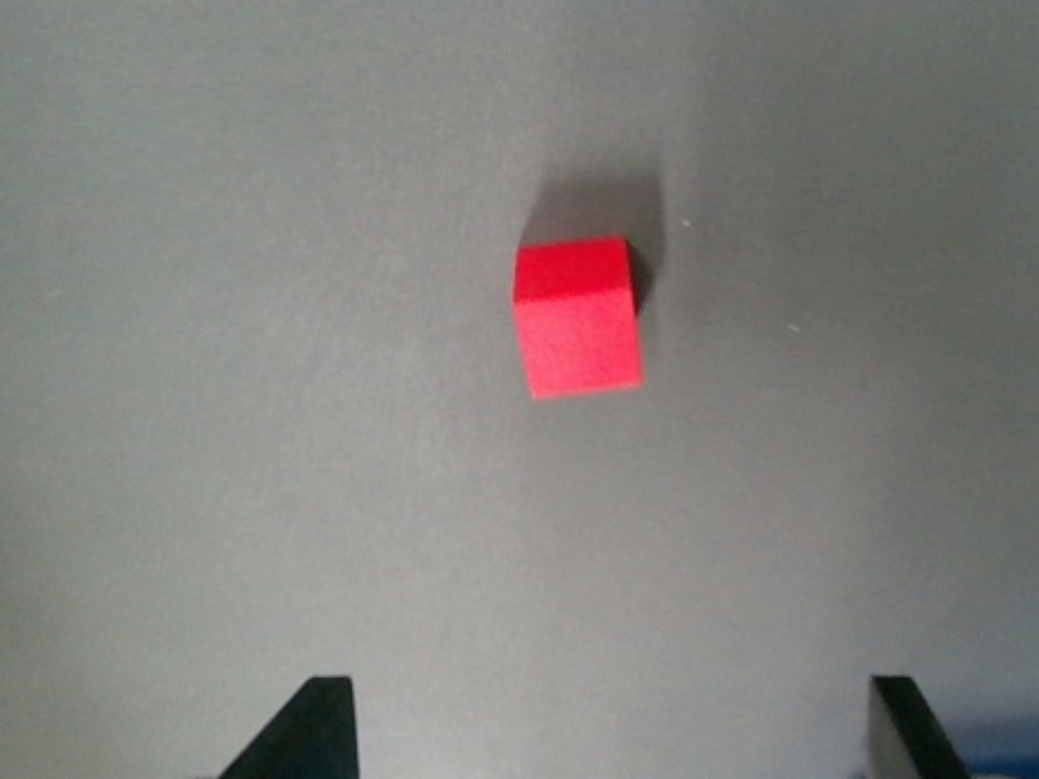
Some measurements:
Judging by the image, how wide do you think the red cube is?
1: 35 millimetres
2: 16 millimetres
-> 1
